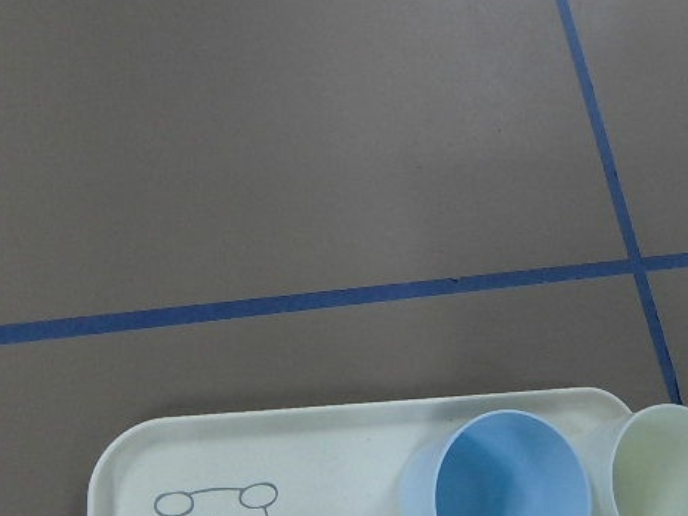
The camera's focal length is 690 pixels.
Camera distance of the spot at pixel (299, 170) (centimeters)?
41.8cm
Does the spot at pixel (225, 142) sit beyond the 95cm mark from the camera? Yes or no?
no
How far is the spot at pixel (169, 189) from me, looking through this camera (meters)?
0.396m
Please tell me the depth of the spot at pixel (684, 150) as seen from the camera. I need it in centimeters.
49.3cm
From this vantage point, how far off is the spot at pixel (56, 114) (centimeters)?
39.5cm
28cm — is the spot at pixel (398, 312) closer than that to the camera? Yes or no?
no
